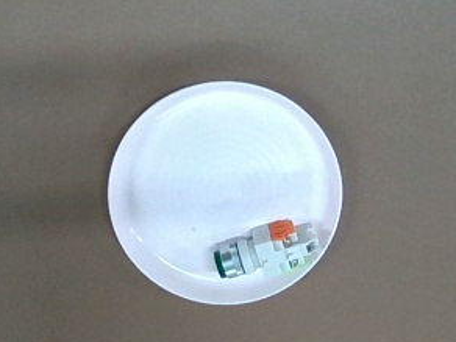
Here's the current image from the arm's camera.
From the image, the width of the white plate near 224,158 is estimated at 18.4 centimeters.
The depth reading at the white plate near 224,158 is 47.9 centimeters.
